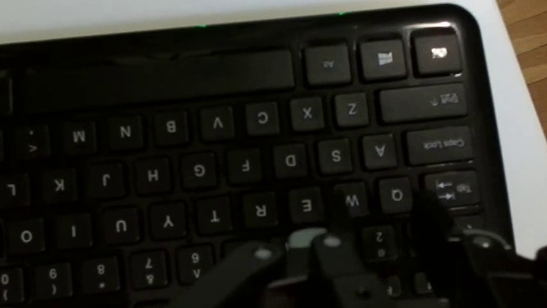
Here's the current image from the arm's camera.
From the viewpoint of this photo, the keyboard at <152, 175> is 19.6 centimeters away.
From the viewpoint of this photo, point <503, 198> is 19.6 centimeters away.
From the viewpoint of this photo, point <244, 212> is 19.3 centimeters away.
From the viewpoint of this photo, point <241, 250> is 11.8 centimeters away.
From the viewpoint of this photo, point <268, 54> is 20.1 centimeters away.
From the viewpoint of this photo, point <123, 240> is 19.3 centimeters away.
